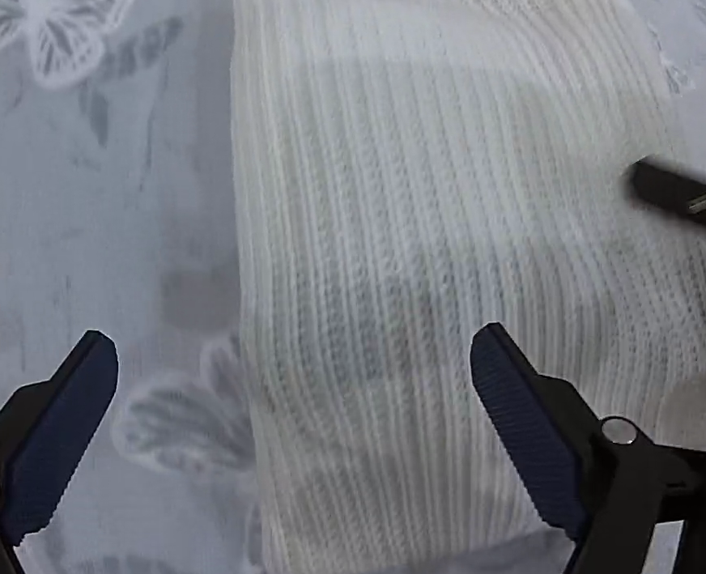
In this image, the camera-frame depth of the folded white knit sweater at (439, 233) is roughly 16.2 centimetres.
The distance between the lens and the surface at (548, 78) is 18.5 centimetres.
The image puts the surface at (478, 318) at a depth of 16.3 centimetres.
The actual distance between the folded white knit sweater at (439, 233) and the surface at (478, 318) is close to 3.1 centimetres.
